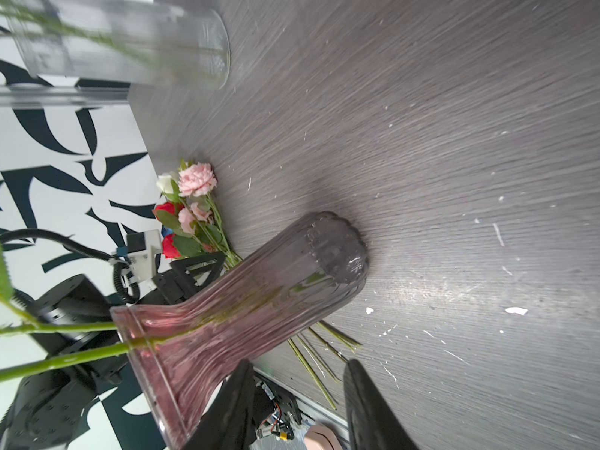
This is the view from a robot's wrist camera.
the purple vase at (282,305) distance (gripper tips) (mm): 111
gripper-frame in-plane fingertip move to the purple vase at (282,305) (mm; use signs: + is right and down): -13, 57
